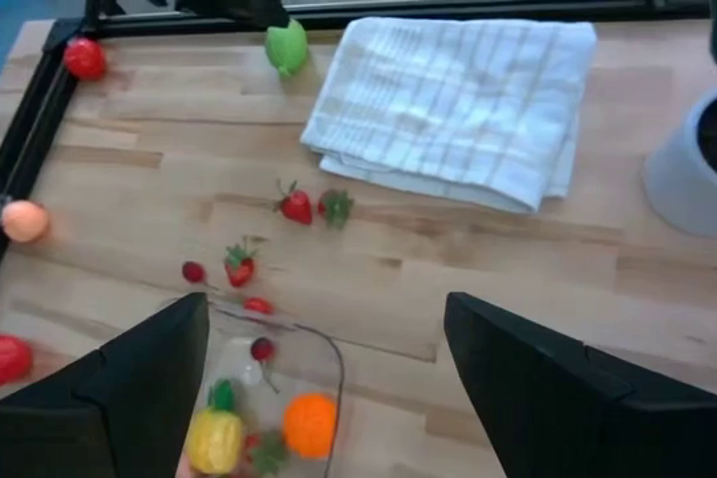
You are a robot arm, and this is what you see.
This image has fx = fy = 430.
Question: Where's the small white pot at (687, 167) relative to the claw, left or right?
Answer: Pretty sure it's right.

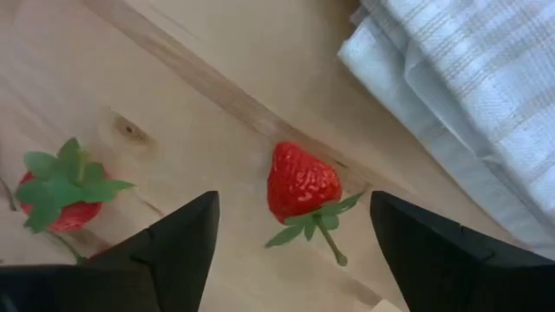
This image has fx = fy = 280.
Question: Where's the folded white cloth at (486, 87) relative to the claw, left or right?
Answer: Pretty sure it's right.

